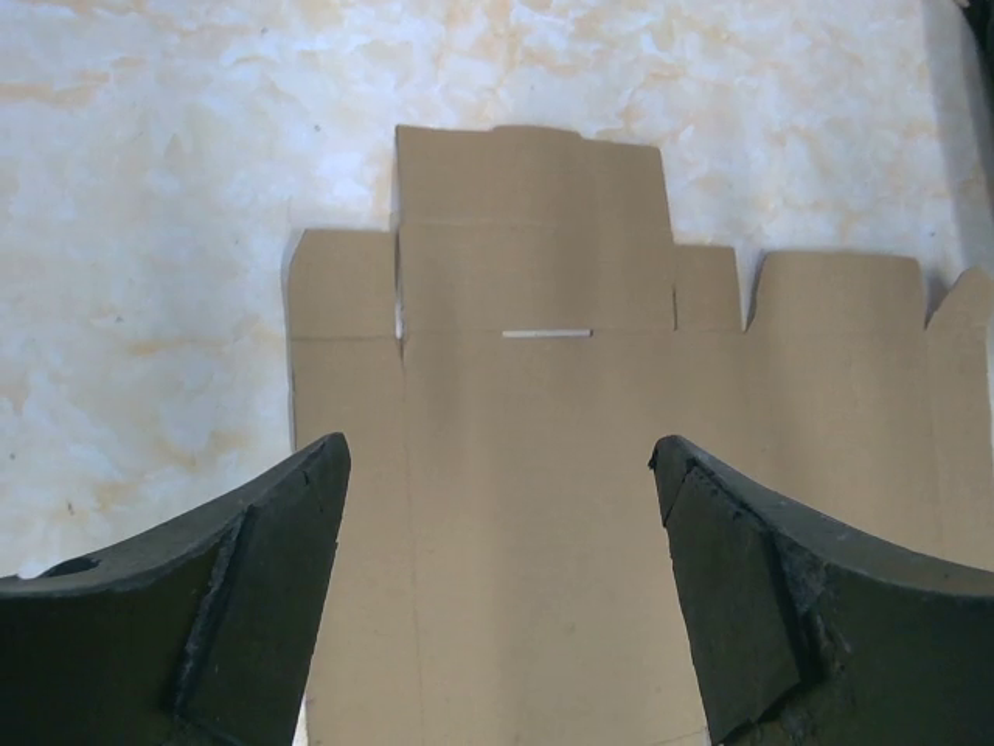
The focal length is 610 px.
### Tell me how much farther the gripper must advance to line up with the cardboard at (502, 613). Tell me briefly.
1.5 in along the approach axis.

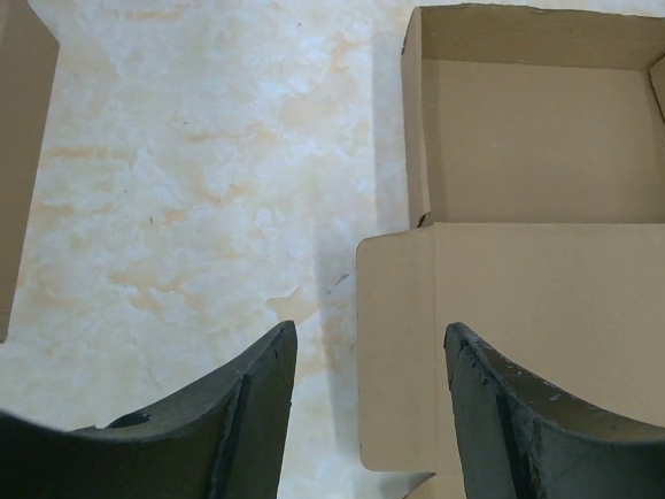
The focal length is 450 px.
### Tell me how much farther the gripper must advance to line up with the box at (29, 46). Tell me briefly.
11.1 in along the approach axis.

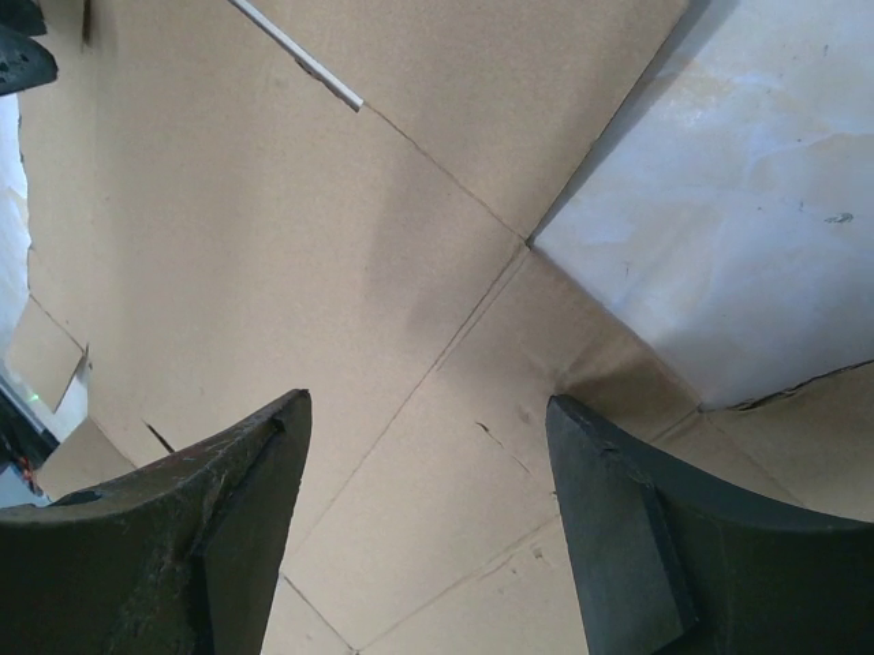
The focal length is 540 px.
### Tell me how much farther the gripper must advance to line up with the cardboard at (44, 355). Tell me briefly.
6.1 in along the approach axis.

